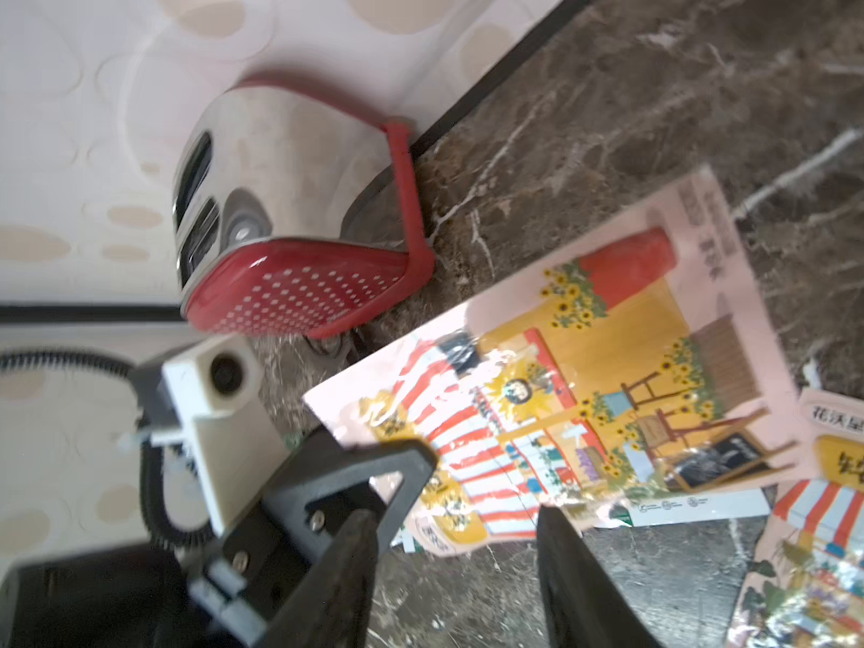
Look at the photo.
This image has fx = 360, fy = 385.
Q: Would a leftward swipe starting at the red toaster at pixel 286,224, as seen by the camera, head toward the striped-awning shop seed packet at pixel 583,382? Answer in JSON.
A: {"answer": "no"}
Q: Viewed upside down, would the red toaster at pixel 286,224 look higher in the photo than the striped-awning shop seed packet at pixel 583,382? Answer in JSON.
A: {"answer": "no"}
Q: From the camera's view, which of the two is not the leftmost: the red toaster at pixel 286,224 or the striped-awning shop seed packet at pixel 583,382? Answer in JSON.
A: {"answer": "the striped-awning shop seed packet"}
Q: In 'the striped-awning shop seed packet at pixel 583,382 is ___ the camera than the red toaster at pixel 286,224', which phrase, closer to or farther from, would make the sentence right? Answer in JSON.
A: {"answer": "closer to"}
